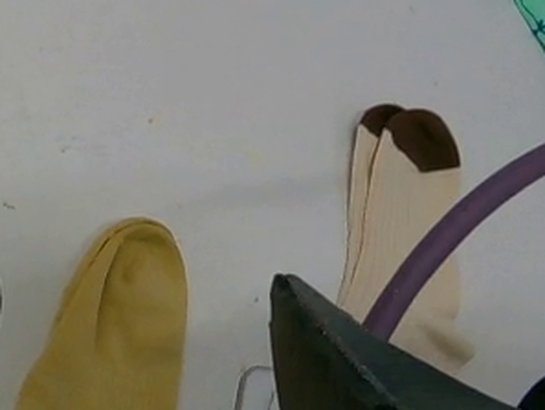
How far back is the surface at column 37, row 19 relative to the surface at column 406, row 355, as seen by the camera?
The surface at column 37, row 19 is more remote from the camera than the surface at column 406, row 355 by 11.7 inches.
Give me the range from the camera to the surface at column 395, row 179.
The camera depth at the surface at column 395, row 179 is 20.3 inches.
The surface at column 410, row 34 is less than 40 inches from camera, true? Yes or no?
yes
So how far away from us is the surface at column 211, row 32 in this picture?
The estimated depth of the surface at column 211, row 32 from the camera is 18.9 inches.
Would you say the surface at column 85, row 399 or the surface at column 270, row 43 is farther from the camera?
Of the surface at column 85, row 399 and the surface at column 270, row 43, the camera is farther from the surface at column 270, row 43.
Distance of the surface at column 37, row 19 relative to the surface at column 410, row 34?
The direct distance between the surface at column 410, row 34 and the surface at column 37, row 19 works out to 12.8 inches.
